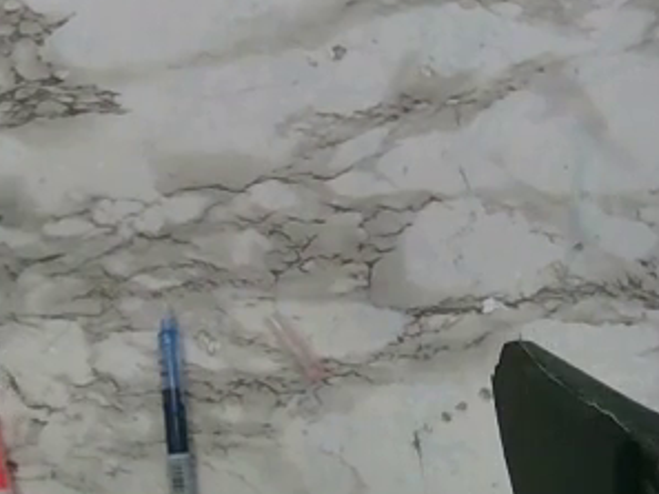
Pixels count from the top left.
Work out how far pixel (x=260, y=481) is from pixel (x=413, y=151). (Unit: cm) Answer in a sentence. The estimated distance from pixel (x=413, y=151) to pixel (x=260, y=481) is 16cm.
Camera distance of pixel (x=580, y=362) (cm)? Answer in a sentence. Pixel (x=580, y=362) has a depth from the camera of 37cm.
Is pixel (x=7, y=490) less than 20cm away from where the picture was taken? No.
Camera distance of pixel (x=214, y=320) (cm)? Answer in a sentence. Pixel (x=214, y=320) sits 38cm from the camera.
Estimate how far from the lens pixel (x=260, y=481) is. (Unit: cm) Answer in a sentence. Seen from the camera, pixel (x=260, y=481) lies at a depth of 37cm.
